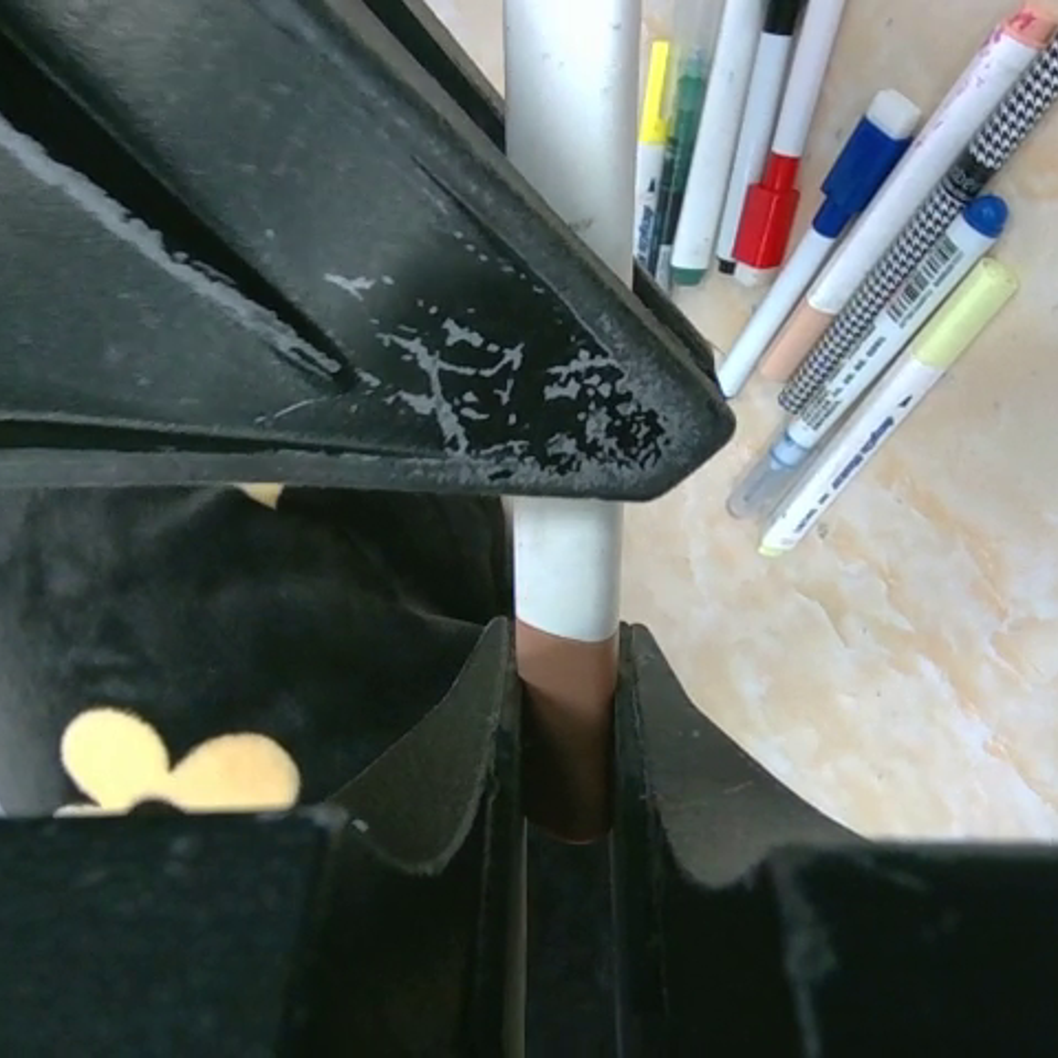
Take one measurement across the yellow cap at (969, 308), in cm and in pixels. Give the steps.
True span ~ 3.2 cm
Edges: (923, 364), (1005, 266)
Span in pixels = sqrt((1005 - 923)**2 + (364 - 266)**2) = 128 px
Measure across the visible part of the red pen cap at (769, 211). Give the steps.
True span ~ 3.3 cm
Edges: (755, 268), (783, 155)
Span in pixels = sqrt((783 - 755)**2 + (268 - 155)**2) = 116 px
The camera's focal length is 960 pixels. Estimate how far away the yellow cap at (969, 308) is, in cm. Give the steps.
Depth = focal length * true span / span in pixels = 960 * 3.2 / 128 = 24.0 cm
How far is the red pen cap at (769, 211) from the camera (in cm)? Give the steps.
Depth = focal length * true span / span in pixels = 960 * 3.3 / 116 = 27.3 cm
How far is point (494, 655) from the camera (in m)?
0.124
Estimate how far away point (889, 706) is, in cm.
32.4
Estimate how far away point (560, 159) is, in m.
0.089
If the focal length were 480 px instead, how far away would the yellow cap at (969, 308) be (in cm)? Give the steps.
Depth = focal length * true span / span in pixels = 480 * 3.2 / 128 = 12.0 cm
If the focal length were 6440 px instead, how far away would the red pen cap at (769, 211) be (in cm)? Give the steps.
Depth = focal length * true span / span in pixels = 6440 * 3.3 / 116 = 183.2 cm
